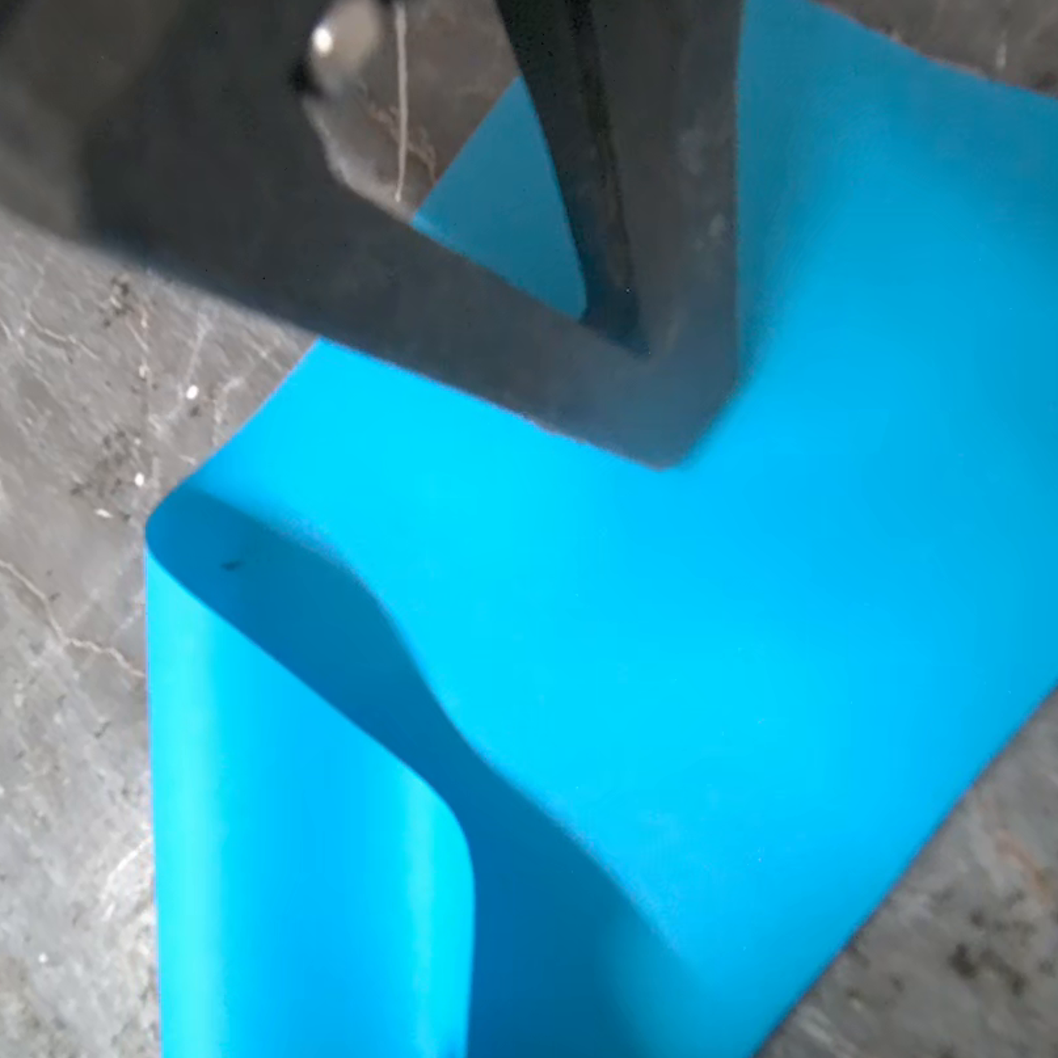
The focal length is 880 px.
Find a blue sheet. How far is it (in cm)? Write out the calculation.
Position in the image: (577, 723)
Edge pixels: (280, 392), (888, 887)
Size in the image = √((888 - 280)² + (887 - 392)²) = 784 px
Actual size ≈ 9.6 cm
Depth = focal length · actual size / size in the image = 880 · 9.6 / 784 = 10.8 cm
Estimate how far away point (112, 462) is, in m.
0.136
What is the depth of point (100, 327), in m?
0.142
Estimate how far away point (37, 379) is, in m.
0.144
